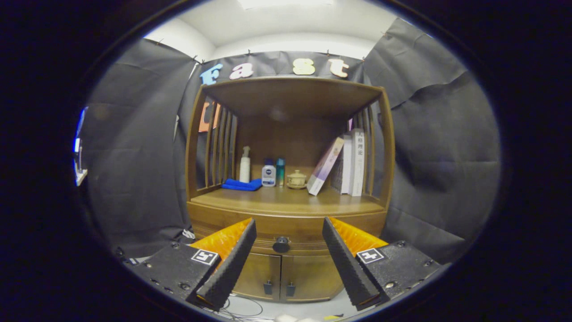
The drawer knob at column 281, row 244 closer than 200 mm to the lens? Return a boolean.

False

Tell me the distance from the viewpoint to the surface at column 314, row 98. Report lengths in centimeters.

The estimated depth of the surface at column 314, row 98 from the camera is 44.4 cm.

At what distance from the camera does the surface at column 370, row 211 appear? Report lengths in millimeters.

Along the camera's viewing axis, the surface at column 370, row 211 is 309 mm out.

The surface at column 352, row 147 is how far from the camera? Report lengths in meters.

The surface at column 352, row 147 appears at a camera distance of 0.484 m.

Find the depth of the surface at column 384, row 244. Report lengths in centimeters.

In camera coordinates, the surface at column 384, row 244 has a depth of 7.0 cm.

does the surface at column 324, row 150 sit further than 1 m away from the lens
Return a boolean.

False

